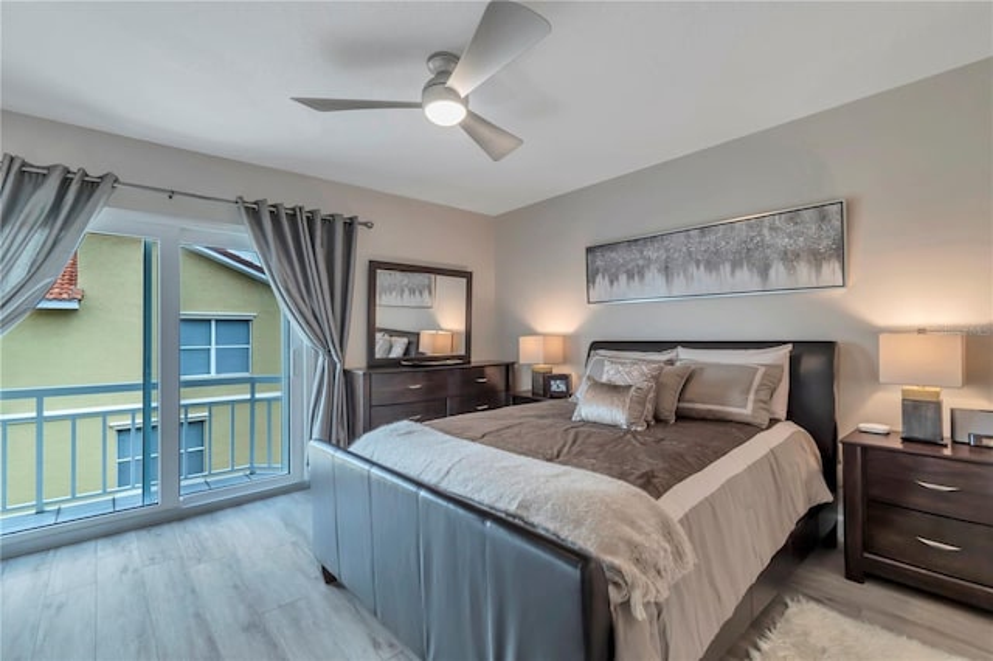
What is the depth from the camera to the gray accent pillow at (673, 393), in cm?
263.8
